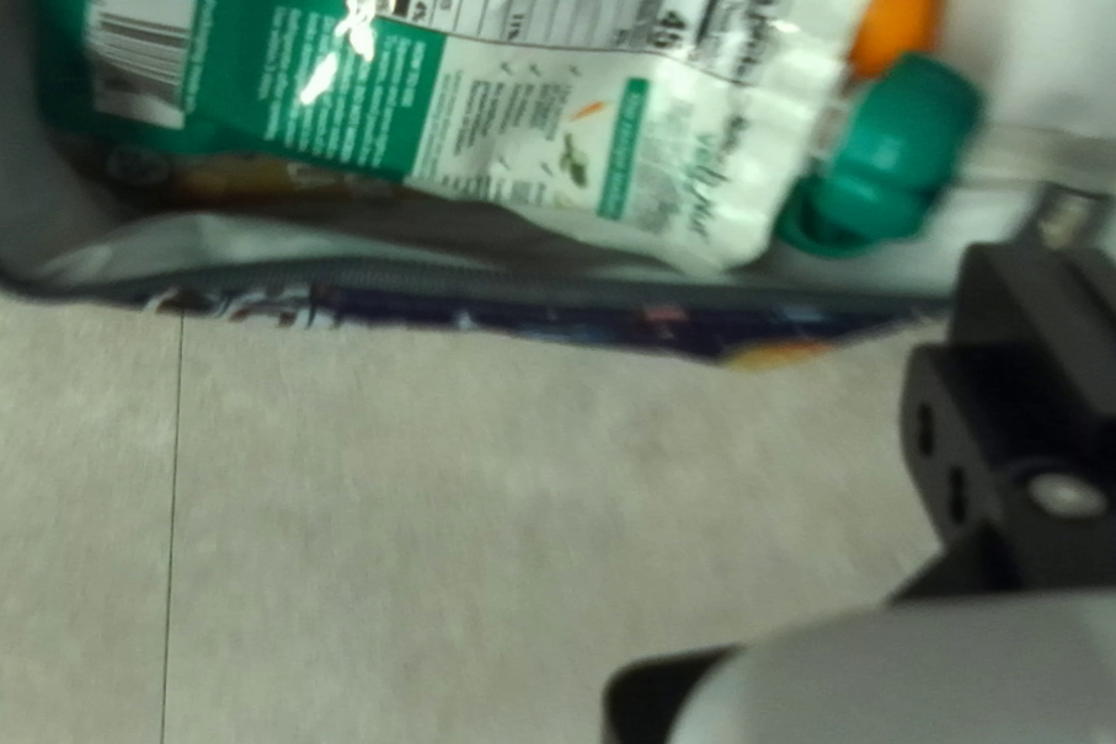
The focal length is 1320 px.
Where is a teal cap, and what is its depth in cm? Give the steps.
Pixel: (859, 203)
Opposite edges: (843, 136), (933, 203)
Apparent size = sqrt((933 - 843)^2 + (203 - 136)^2) = 112 px
Actual size: about 1.9 cm
Depth = focal length * actual size / apparent size = 1320 * 1.9 / 112 = 22.4 cm
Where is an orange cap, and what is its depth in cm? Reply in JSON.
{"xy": [908, 0], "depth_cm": 22.5}
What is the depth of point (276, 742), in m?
0.385
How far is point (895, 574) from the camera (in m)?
0.377
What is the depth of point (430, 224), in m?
0.260
